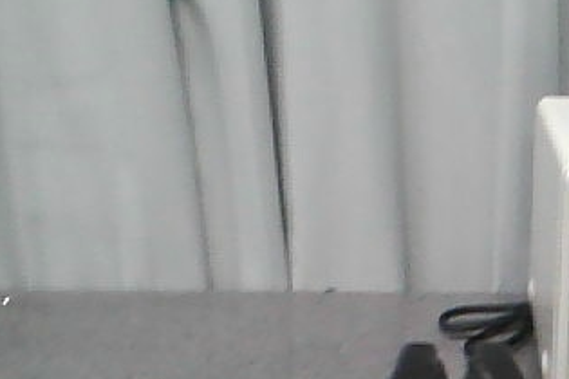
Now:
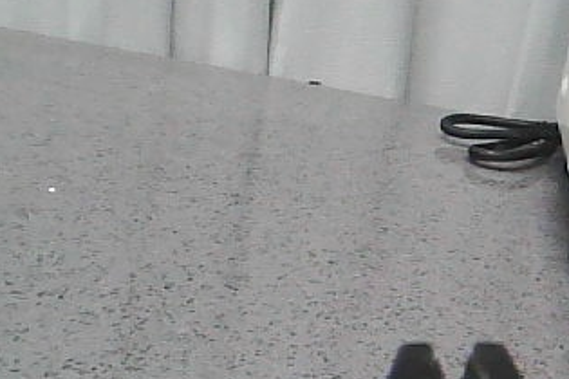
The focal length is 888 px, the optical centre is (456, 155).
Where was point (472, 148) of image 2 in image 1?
[466, 344]
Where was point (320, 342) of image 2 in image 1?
out of view
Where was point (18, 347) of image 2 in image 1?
out of view
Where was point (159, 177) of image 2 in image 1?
out of view
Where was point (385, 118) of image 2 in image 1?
[393, 318]
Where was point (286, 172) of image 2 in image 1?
out of view
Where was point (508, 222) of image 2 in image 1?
out of view
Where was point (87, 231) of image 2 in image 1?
out of view
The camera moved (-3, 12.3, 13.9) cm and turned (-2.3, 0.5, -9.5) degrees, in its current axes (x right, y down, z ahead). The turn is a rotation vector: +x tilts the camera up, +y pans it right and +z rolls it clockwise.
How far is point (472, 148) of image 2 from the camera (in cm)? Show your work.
Same point in image 1: (466, 344)
Lens distortion: small
Without the rotation = (466, 344) rotated by (2.3, -0.5, 9.5) degrees = (430, 306)
Parallax in y = 306 - 148 = 158 px
Pixels from centre = 306 - 155 = 151 px
Depth = (focal length * move down - pixels from centre * move ahead) / parallax = (888 * 12.3 - 151 * 13.9) / 158 = (10922.4 - 2098.9) / 158 = 8823.5 / 158 = 55.8 cm
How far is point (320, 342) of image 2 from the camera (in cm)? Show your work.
Same point in image 1: out of view, so can't triangulate
Estimated depth ~ 32.9 cm
